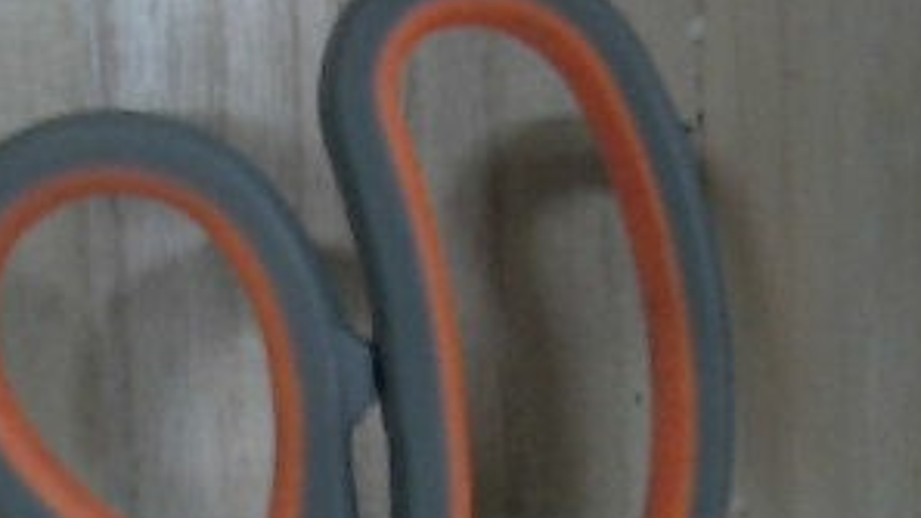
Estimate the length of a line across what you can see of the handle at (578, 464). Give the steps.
Real span: about 3.4 cm
Endpoints: (396, 486), (725, 448)
Apparent span = sqrt((725 - 396)^2 + (486 - 448)^2) = 331 px
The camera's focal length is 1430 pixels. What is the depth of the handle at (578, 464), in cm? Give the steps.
Depth = focal length * real span / apparent span = 1430 * 3.4 / 331 = 14.7 cm
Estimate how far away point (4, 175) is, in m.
0.137
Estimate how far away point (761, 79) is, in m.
0.166
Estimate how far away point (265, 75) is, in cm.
16.6
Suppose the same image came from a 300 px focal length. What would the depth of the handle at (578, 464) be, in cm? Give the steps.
Depth = focal length * real span / apparent span = 300 * 3.4 / 331 = 3.1 cm
